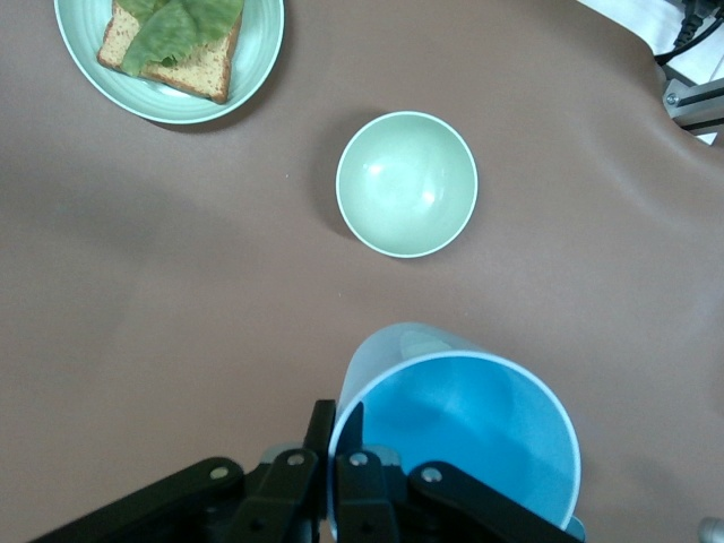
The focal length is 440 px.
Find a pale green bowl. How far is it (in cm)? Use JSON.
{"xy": [405, 172], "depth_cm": 45.4}
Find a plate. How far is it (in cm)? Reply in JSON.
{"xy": [84, 19], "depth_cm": 39.8}
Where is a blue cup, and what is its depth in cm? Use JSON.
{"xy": [446, 401], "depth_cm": 20.6}
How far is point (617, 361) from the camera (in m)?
0.529
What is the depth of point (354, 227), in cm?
41.7
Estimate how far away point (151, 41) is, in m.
0.380
